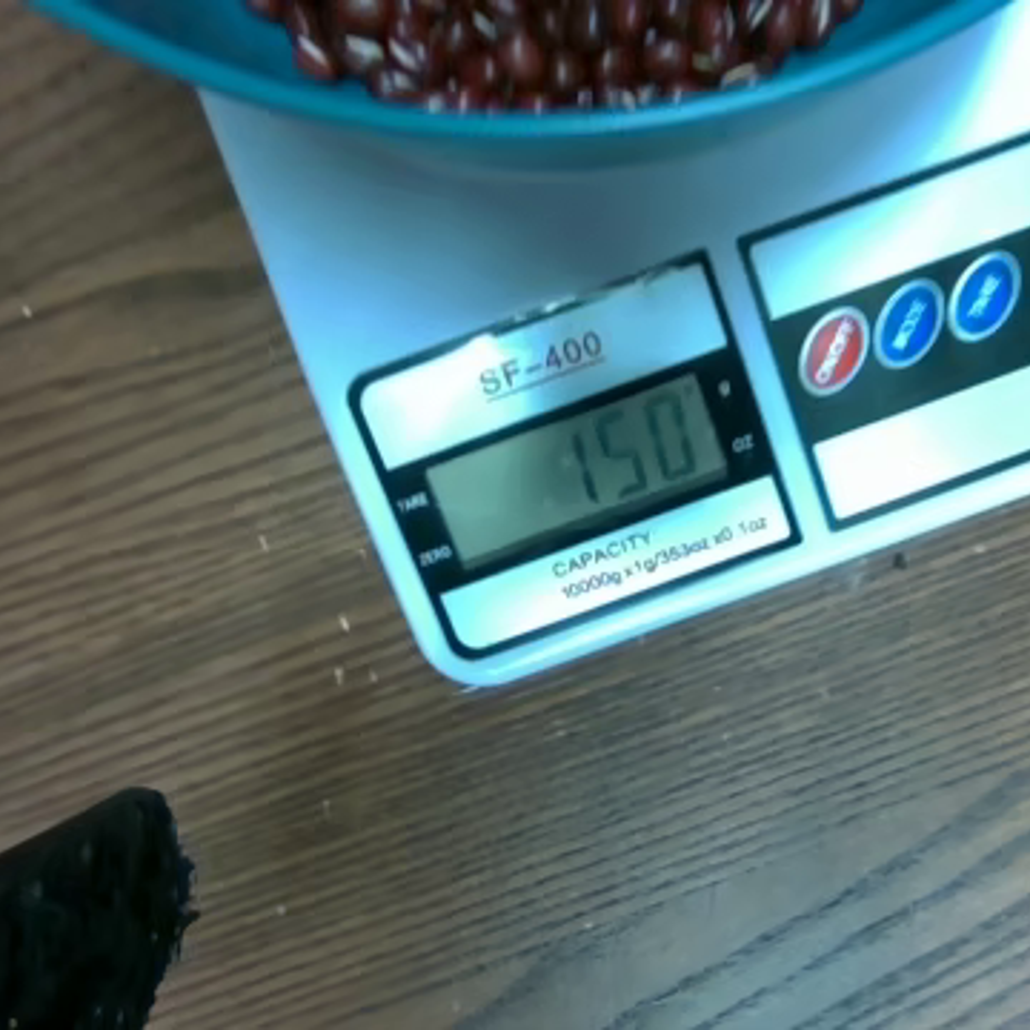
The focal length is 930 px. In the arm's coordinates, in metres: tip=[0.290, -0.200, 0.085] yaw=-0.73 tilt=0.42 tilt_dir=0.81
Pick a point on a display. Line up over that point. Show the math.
Display: pixel (542, 484)
Spot straight below the gripper: (627, 664)
Gap right in the image ~ -0.016 m
Gap up in the image ~ 0.036 m
Image right, in the arm's axes = (cos(yaw), sin(yaw)) = (cos(-0.73), sin(-0.73)) = (0.745, -0.667)
Image up, in the arm's axes = (-sin(yaw), cos(yaw)) = (0.667, 0.745)
Move = gap right * image right + gap up * image up = -0.016 * (0.745, -0.667) + 0.036 * (0.667, 0.745) = (0.012, 0.037) m
New position = tip + move = (0.290, -0.200) + (0.012, 0.037) = (0.302, -0.163) m
Length of the move = sqrt(0.012**2 + 0.037**2) = 0.039 m
Lined up before moving (within 0.02 m)? 0.039 >= 0.02, so no
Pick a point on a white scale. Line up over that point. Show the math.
White scale: pixel (688, 370)
Spot straight below the gripper: (627, 664)
Gap right in the image ~ 0.010 m
Gap up in the image ~ 0.058 m
Image right, in the arm's axes = (cos(yaw), sin(yaw)) = (cos(-0.73), sin(-0.73)) = (0.745, -0.667)
Image up, in the arm's axes = (-sin(yaw), cos(yaw)) = (0.667, 0.745)
Move = gap right * image right + gap up * image up = 0.010 * (0.745, -0.667) + 0.058 * (0.667, 0.745) = (0.046, 0.037) m
New position = tip + move = (0.290, -0.200) + (0.046, 0.037) = (0.336, -0.163) m
Length of the move = sqrt(0.046**2 + 0.037**2) = 0.059 m
Lined up before moving (within 0.02 m)? 0.059 >= 0.02, so no
